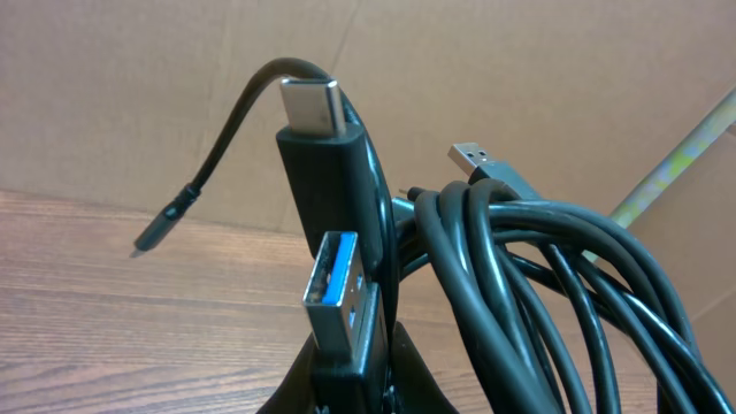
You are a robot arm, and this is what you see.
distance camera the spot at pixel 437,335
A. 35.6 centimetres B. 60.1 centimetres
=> B.
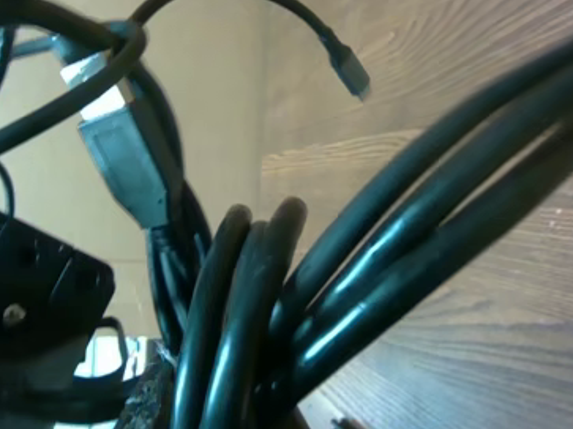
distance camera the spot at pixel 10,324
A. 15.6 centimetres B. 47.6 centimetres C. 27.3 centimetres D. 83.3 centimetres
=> A.
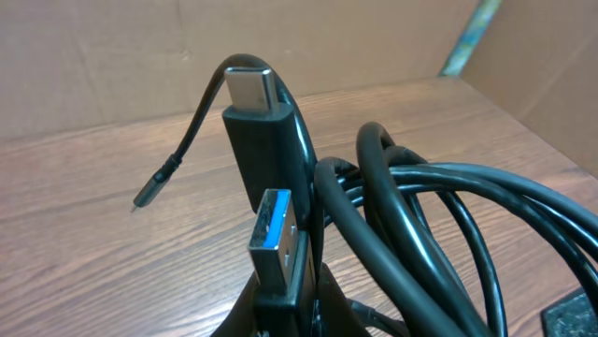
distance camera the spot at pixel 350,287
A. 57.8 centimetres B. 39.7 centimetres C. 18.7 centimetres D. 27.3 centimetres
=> B.
